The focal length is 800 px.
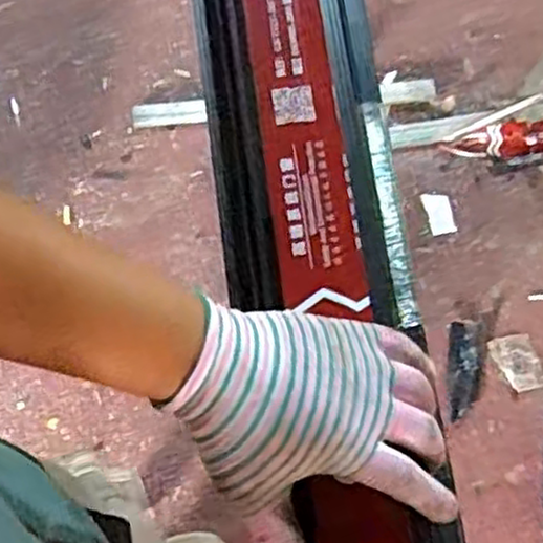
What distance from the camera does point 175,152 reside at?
1.593m

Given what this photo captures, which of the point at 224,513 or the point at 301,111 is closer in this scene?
the point at 301,111

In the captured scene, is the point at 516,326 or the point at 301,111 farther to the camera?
the point at 516,326

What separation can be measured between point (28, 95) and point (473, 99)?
3.023ft

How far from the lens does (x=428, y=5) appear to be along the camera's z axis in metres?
1.723

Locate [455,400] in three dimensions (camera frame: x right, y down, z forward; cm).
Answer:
(33.9, 23.9, 145.7)

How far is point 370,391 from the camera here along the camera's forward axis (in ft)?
1.409

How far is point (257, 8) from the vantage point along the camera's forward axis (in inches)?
21.32

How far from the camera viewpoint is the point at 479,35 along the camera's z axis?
169.1 centimetres

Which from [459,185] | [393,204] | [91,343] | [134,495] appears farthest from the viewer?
[459,185]

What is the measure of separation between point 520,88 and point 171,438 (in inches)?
36.57

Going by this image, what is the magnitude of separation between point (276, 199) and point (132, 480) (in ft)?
2.955

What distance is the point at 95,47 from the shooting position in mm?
1716

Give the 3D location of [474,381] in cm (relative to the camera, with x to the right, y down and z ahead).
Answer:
(37.4, 20.3, 146.2)

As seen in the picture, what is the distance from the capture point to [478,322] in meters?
1.496

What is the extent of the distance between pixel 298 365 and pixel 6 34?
1.532 metres

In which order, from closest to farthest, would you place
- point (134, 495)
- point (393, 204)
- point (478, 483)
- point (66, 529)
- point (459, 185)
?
1. point (66, 529)
2. point (393, 204)
3. point (134, 495)
4. point (478, 483)
5. point (459, 185)

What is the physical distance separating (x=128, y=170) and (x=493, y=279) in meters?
0.747

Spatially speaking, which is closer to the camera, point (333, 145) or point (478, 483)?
point (333, 145)

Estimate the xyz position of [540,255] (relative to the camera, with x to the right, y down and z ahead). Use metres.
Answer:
(0.517, -0.031, 1.534)

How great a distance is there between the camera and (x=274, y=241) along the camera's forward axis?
49.4cm

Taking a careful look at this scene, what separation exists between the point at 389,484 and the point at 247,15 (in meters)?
0.323

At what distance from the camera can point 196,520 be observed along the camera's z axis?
53.07 inches
